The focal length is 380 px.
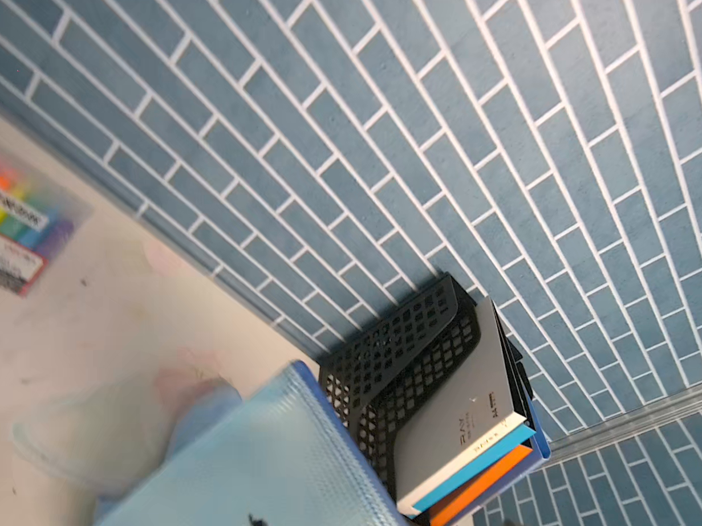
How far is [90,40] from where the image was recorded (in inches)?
18.37

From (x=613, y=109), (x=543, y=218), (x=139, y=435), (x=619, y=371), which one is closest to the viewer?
(x=139, y=435)

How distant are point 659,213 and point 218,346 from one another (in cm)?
63.5

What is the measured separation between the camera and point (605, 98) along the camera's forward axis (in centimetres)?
44.5

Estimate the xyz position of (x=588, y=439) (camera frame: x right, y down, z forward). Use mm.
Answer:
(534, 371, 775)

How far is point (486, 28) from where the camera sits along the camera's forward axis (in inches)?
16.74

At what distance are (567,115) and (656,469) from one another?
68.1cm

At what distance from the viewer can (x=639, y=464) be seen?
69.2 cm

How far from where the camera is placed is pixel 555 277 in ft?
1.911

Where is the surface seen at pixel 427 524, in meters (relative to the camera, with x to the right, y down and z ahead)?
(0.114, 0.362, 0.518)

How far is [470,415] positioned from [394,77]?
390 millimetres

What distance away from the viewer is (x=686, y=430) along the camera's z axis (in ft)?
2.218

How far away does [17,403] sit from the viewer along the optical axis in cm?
33.9

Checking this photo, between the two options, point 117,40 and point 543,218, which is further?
point 543,218

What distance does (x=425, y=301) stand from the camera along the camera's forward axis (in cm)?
57.2

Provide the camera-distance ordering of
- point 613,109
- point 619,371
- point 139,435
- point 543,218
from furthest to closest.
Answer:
point 619,371, point 543,218, point 613,109, point 139,435

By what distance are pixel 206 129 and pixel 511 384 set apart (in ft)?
1.544

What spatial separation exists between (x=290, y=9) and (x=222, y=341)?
0.380 meters

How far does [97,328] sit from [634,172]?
66.2 cm

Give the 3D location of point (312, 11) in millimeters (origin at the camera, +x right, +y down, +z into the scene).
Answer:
(-37, -238, 434)

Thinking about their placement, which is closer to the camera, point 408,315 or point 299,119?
point 299,119

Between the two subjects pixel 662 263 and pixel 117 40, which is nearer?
pixel 117 40

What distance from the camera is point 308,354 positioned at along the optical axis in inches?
26.92
